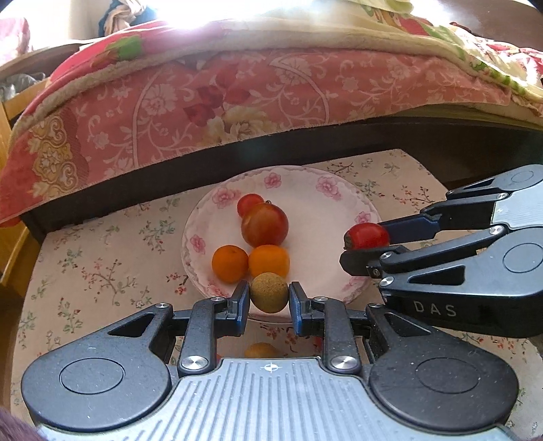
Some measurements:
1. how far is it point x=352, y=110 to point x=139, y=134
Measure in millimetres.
Straight line: 275mm.
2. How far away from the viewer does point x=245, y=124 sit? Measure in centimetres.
It's about 28.7cm away.
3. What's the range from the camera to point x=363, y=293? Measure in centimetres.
Close to 20.7cm.
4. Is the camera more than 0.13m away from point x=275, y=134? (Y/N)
Y
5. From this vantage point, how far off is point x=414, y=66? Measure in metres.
Roughly 0.281m.
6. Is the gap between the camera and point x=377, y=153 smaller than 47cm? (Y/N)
Y
